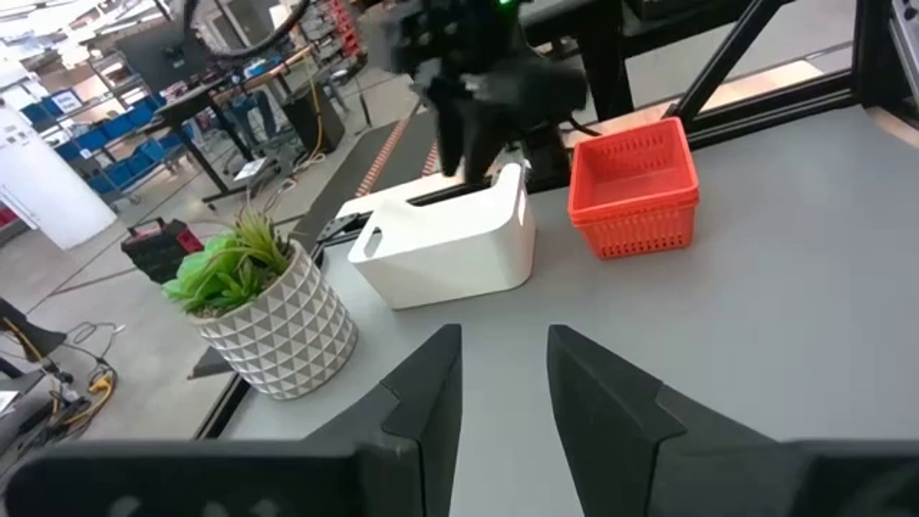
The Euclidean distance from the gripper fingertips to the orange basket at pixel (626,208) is 383 millimeters.
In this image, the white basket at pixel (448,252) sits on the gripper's left.
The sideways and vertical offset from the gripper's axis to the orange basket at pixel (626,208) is 149 millimeters right and 50 millimeters down.
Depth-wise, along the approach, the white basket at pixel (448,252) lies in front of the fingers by 381 millimeters.
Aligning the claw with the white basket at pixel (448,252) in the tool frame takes 27 millimeters left and 106 millimeters down.
